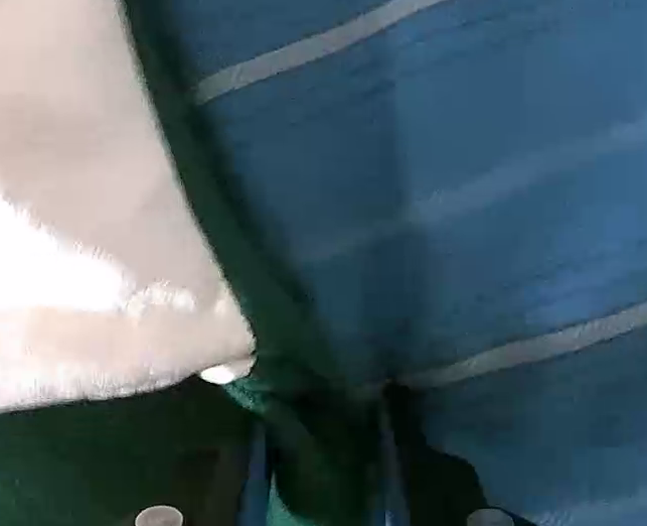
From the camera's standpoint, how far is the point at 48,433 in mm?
105

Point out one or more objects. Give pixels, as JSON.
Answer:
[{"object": "bedspread", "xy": [584, 14]}]

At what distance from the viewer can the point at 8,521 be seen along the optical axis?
0.341 feet

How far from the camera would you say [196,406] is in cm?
10.2

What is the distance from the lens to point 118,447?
0.340 ft

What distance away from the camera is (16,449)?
0.106 metres
